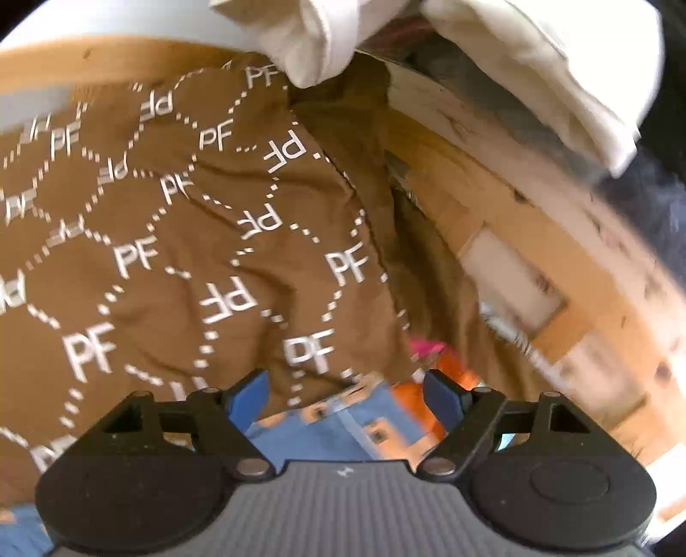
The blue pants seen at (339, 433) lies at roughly 18.4 cm from the camera.
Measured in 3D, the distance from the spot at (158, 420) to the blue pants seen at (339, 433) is 13.4 cm.
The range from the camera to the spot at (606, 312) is 27.1 cm.
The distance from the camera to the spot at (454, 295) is 25.5 cm.
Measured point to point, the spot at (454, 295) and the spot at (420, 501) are 22.2 cm apart.
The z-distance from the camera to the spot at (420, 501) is 4.9 cm.
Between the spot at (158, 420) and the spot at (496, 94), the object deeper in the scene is the spot at (496, 94).
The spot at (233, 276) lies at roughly 19.2 cm from the camera.
